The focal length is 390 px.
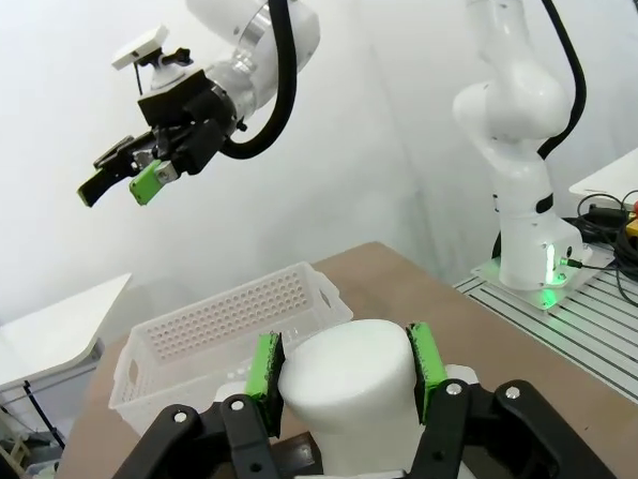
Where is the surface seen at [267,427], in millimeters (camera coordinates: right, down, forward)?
(-17, 61, 116)

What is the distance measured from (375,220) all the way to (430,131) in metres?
0.398

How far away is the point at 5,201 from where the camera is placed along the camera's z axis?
3.423 ft

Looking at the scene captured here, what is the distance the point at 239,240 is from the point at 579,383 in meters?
1.150

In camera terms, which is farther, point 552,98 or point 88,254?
point 88,254

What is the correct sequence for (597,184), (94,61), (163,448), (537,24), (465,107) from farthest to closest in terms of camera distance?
(537,24), (94,61), (597,184), (465,107), (163,448)

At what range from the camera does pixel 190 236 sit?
49.36 inches

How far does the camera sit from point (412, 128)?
1.358 meters

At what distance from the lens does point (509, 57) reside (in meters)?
0.542

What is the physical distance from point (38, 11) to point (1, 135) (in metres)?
0.467

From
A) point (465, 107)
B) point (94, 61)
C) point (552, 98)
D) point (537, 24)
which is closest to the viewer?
point (552, 98)

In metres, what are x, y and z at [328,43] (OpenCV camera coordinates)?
(0.029, -0.684, 1.238)

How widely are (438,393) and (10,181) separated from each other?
1476mm

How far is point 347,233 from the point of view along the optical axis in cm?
140.0

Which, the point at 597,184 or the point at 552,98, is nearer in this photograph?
the point at 552,98

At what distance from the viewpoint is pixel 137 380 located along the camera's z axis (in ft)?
1.411

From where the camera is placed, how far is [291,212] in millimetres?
1333

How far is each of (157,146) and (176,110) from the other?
4.9 cm

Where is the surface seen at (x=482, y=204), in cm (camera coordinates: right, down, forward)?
(66.7, -14.5, 148.7)

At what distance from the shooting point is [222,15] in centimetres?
40.2

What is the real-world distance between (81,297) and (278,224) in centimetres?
70.0

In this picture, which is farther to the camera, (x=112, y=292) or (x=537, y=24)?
(x=537, y=24)

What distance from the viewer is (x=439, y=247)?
150.1cm
